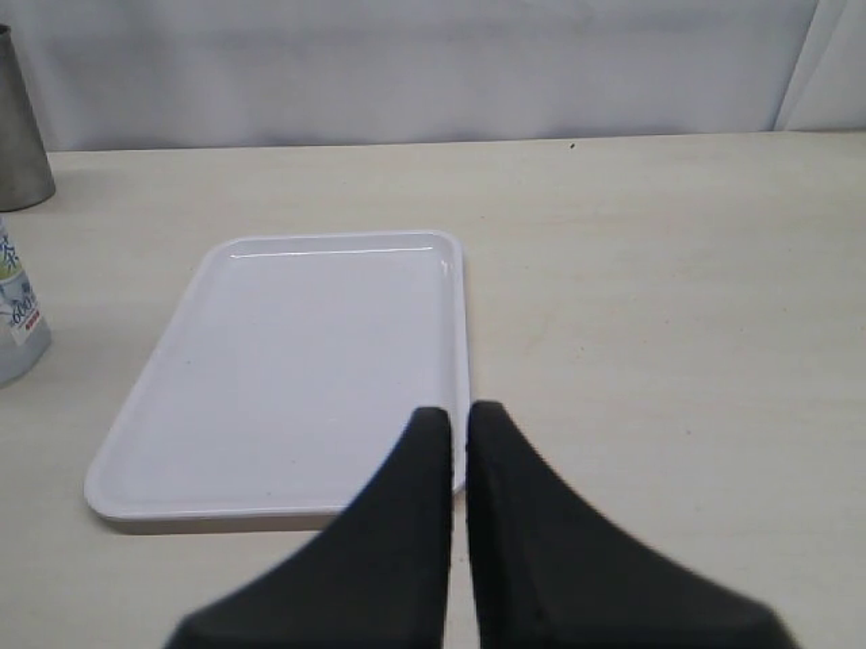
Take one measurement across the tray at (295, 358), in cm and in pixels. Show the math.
Real size: about 19.6 cm
Opposite edges: (137, 383), (467, 368)
Size in the image = sqrt((467 - 137)^2 + (383 - 368)^2) = 330 px
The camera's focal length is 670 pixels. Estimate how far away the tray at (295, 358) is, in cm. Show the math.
Distance = focal length * real size / size in the image = 670 * 19.6 / 330 = 39.8 cm
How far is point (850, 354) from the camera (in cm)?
42.0
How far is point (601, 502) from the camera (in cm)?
33.4
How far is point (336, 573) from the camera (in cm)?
6.5
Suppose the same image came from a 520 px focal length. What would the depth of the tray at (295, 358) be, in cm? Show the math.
Distance = focal length * real size / size in the image = 520 * 19.6 / 330 = 30.9 cm
